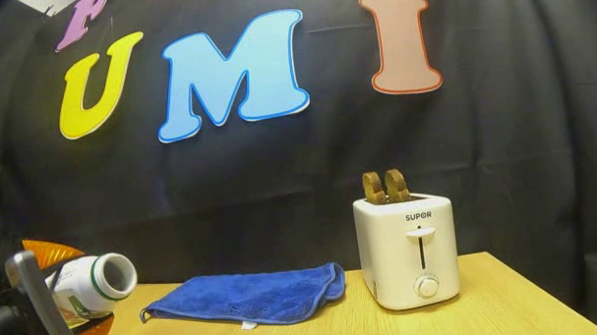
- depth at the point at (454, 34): 25.7 inches.
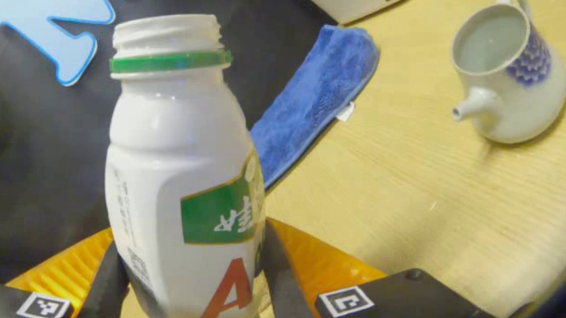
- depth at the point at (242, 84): 22.4 inches.
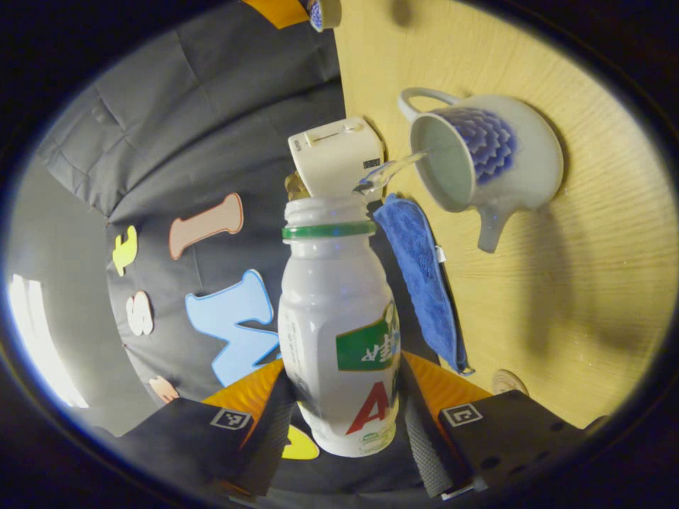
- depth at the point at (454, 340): 12.6 inches.
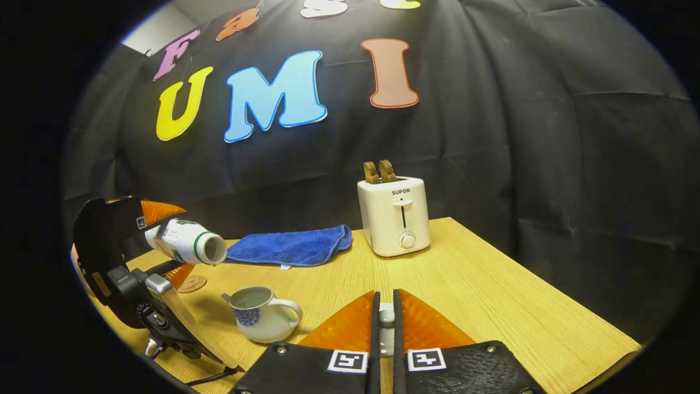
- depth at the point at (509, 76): 16.6 inches.
